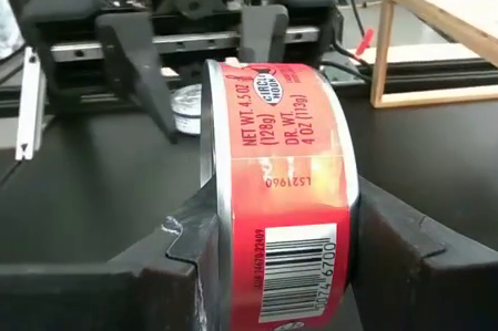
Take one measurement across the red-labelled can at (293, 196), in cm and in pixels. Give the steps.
True size ≈ 3.3 cm
Edge pixels: (217, 196), (356, 196)
Apparent size = 356 - 217 = 139 px
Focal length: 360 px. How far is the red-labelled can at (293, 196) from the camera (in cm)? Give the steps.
Depth = focal length × true size / apparent size = 360 × 3.3 / 139 = 8.5 cm
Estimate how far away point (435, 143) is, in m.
0.431
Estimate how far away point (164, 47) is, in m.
0.222
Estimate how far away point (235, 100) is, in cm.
9.3
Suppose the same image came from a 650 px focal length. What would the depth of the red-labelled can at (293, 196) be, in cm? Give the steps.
Depth = focal length × true size / apparent size = 650 × 3.3 / 139 = 15.4 cm
